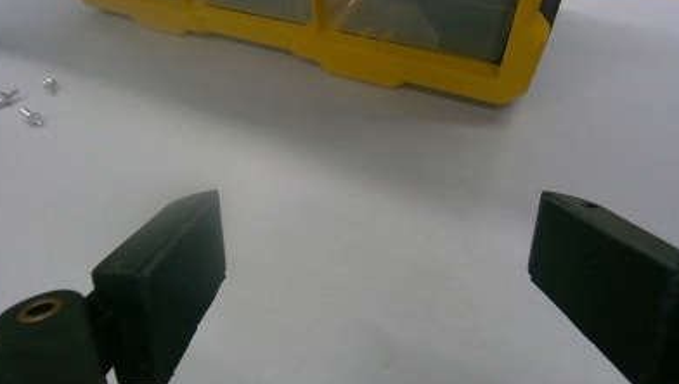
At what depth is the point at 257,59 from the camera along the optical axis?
0.926ft

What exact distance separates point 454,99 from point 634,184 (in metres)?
0.10

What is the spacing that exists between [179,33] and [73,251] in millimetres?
202

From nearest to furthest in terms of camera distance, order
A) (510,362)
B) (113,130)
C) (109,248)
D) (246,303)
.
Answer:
(510,362), (246,303), (109,248), (113,130)

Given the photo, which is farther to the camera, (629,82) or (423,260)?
(629,82)

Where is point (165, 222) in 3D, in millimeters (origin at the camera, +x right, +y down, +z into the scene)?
(-37, 6, 80)

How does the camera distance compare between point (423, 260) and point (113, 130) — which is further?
point (113, 130)

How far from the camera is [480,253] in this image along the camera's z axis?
0.565ft

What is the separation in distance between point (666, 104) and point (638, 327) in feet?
0.71

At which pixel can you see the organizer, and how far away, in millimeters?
[390,64], 232 millimeters

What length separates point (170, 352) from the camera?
0.232ft

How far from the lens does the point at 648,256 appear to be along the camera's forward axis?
6.5cm

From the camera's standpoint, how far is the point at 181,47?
0.997 feet

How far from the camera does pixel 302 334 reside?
157mm

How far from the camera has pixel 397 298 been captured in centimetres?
16.3

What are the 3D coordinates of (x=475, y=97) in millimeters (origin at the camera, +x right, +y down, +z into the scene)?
(80, -55, 221)

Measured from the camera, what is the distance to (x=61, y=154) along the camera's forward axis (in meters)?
0.24

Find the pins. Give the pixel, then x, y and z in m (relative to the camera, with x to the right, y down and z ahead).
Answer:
(28, 115), at (-0.217, -0.054, 0.262)

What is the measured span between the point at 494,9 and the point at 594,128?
0.294ft
